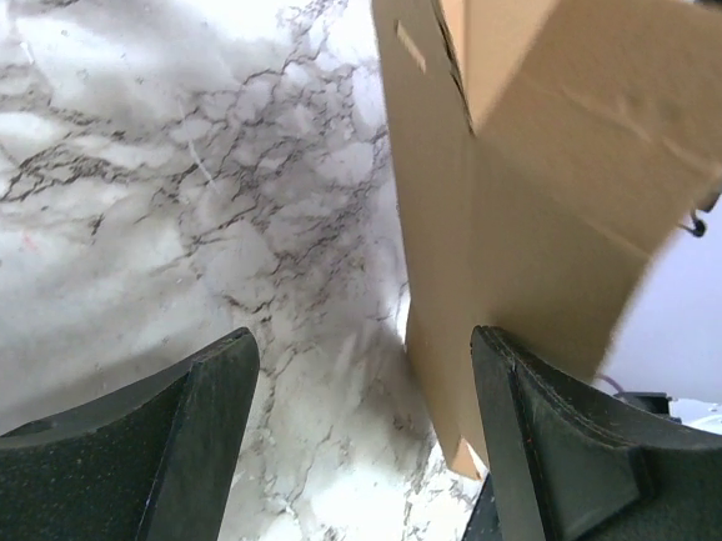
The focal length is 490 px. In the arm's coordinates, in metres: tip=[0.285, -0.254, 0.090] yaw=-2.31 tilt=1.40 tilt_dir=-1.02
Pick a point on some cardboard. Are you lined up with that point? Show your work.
Cardboard: pixel (567, 108)
Where the gripper would land if lowered straight down: (364, 337)
Error right in the picture ≈ -0.030 m, ignoring height (the point only appears right of the landing spot because of the viewpoint)
Error up in the picture ≈ 0.034 m
Picture right, in the arm's axes = (cos(yaw), sin(yaw)) = (cos(-2.31), sin(-2.31)) = (-0.674, -0.739)
Picture up, in the arm's axes = (-sin(yaw), cos(yaw)) = (0.739, -0.674)
Move = error right · picture right + error up · picture up = -0.030 · (-0.674, -0.739) + 0.034 · (0.739, -0.674) = (0.045, -0.001) m
Goal = tip + move = (0.285, -0.254) + (0.045, -0.001) = (0.330, -0.255) m
Distance to move = √(0.045² + (-0.001)²) = 0.045 m
Lined up (within 0.02 m)? 0.045 ≥ 0.02, so no
